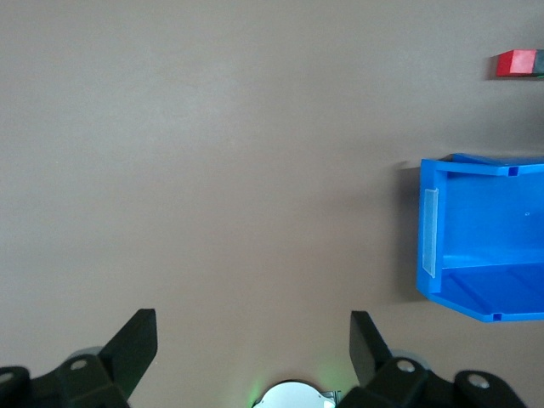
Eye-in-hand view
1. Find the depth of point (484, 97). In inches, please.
I'd say 21.1in.
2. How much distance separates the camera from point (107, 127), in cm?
About 57.8cm from the camera.
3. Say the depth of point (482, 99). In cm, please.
I'd estimate 53.7cm.
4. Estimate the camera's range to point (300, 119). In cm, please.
Its depth is about 55.9cm.
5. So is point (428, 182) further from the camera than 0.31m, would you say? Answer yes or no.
yes
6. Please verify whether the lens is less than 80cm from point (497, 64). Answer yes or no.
yes
